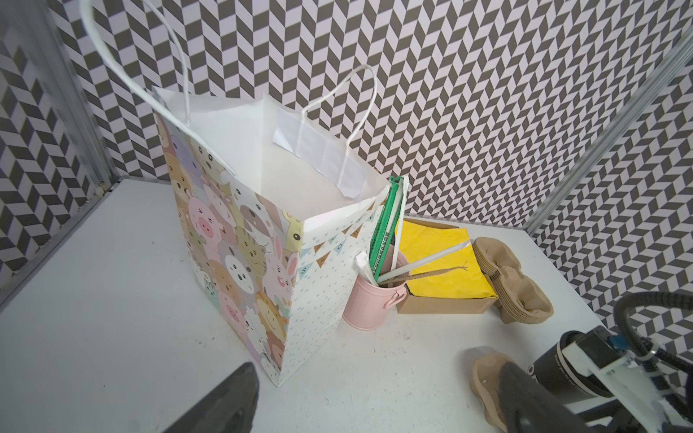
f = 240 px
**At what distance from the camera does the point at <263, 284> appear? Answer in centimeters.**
Estimated at 23.4 cm.

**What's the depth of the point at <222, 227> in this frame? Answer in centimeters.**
Approximately 24.6 cm.

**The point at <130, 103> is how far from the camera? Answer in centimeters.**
The depth is 44.1 cm.

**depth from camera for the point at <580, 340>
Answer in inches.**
Its depth is about 11.1 in.

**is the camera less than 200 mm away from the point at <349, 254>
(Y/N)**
N

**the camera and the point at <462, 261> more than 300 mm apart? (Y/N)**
Y

